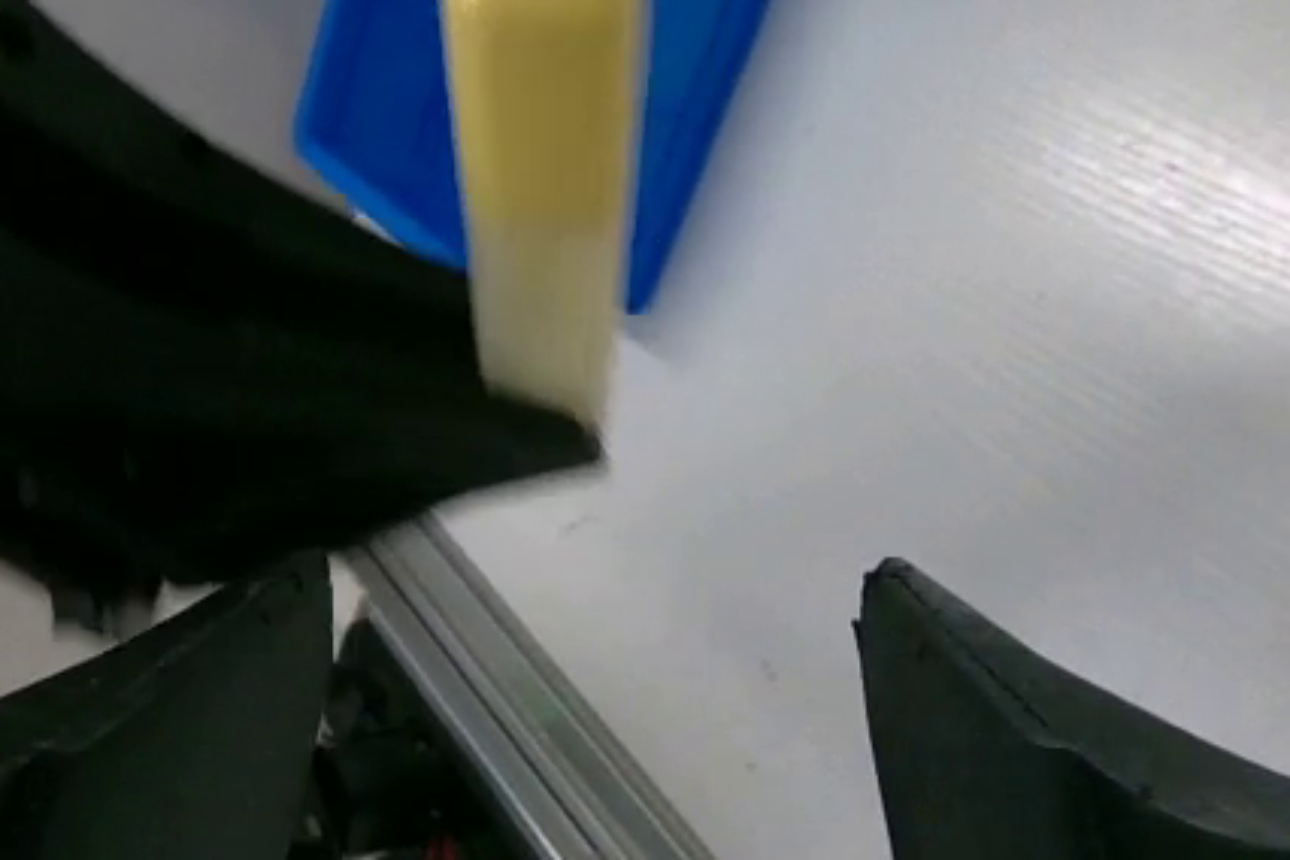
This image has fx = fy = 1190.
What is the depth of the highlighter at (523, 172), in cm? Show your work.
Actual span: about 2.4 cm
Endpoints: (455, 172), (634, 172)
Apparent span = 634 - 455 = 179 px
Depth = focal length * actual span / apparent span = 1190 * 2.4 / 179 = 16.0 cm
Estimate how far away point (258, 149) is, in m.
0.69
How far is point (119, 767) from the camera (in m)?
0.09
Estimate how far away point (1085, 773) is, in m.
0.08
